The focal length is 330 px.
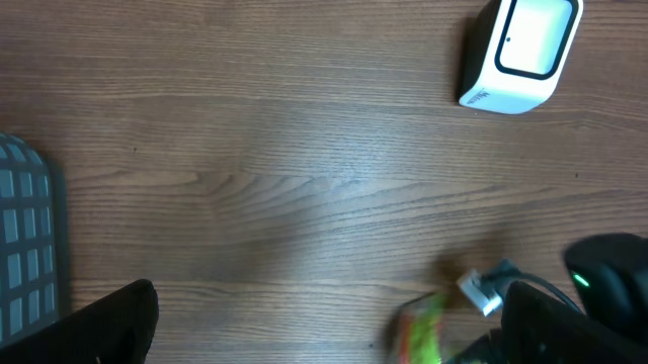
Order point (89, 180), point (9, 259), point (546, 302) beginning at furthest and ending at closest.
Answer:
point (89, 180) > point (9, 259) > point (546, 302)

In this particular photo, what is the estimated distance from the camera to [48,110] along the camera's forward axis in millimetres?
359

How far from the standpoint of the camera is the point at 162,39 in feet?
1.228

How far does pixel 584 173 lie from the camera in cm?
42.8

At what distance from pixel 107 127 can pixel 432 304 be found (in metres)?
0.432

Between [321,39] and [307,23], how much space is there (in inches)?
1.01

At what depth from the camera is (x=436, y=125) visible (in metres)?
0.408

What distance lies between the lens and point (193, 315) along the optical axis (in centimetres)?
36.9

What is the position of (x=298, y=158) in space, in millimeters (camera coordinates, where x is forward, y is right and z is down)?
(387, -33, -29)

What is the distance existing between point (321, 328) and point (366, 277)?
0.258ft

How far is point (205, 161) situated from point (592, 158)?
0.495 meters

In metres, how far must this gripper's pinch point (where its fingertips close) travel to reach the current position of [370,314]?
0.326

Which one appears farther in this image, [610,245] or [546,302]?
[610,245]

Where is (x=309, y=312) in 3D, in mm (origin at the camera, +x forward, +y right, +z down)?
(383, -20, 152)

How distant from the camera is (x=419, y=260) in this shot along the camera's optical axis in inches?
15.76

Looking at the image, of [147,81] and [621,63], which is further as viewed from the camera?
[621,63]

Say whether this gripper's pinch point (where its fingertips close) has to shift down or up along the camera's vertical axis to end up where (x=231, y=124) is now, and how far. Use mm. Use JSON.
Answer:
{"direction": "up", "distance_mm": 101}

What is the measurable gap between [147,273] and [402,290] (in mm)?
295

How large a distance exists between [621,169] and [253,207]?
19.03 inches

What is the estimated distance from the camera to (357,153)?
1.298 ft

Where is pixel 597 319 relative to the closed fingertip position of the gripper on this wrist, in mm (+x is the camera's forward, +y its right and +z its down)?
(170, 222, 77)

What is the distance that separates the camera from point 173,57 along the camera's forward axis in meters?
0.375

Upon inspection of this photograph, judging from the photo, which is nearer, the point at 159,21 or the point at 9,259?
the point at 9,259

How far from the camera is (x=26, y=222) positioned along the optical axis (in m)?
0.280

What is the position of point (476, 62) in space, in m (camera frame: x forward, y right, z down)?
(0.374, 0.172, -0.139)

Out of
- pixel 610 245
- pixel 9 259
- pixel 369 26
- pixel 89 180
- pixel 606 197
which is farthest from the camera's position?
pixel 606 197

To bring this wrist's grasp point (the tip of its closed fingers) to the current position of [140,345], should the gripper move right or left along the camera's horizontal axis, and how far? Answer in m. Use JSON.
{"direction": "left", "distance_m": 0.047}
